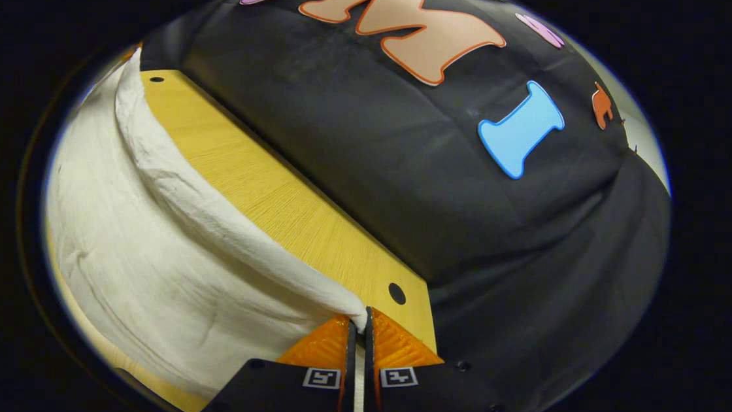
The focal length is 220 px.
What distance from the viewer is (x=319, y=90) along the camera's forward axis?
1.111 ft

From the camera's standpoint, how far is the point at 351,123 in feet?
1.20

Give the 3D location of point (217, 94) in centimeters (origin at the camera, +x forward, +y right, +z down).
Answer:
(35.5, -36.6, -33.1)

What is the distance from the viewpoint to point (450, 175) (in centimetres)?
39.5

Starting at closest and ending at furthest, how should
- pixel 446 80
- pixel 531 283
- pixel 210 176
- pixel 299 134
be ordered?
pixel 210 176, pixel 446 80, pixel 299 134, pixel 531 283

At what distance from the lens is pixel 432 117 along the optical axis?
0.34 meters

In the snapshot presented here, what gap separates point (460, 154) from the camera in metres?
0.37

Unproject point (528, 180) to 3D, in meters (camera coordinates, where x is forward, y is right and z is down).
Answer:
(0.390, 0.389, -0.078)

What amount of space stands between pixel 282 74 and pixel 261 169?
23.1 cm

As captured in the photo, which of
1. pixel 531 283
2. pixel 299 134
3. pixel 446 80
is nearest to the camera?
pixel 446 80

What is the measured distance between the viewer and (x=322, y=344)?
0.08 meters

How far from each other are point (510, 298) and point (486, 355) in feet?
0.76

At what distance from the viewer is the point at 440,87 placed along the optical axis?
31.2 centimetres

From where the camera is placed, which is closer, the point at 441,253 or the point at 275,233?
the point at 275,233

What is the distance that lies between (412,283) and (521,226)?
34.3 cm

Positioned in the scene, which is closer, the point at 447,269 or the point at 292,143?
the point at 292,143

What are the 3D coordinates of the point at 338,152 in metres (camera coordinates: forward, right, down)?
(0.397, -0.052, -0.121)

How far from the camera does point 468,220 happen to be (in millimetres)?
440

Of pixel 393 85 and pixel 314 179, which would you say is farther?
pixel 314 179

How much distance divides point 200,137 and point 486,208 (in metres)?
0.61

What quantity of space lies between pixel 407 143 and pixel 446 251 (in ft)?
1.02

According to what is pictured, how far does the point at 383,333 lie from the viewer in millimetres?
92

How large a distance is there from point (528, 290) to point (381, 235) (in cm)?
55.3
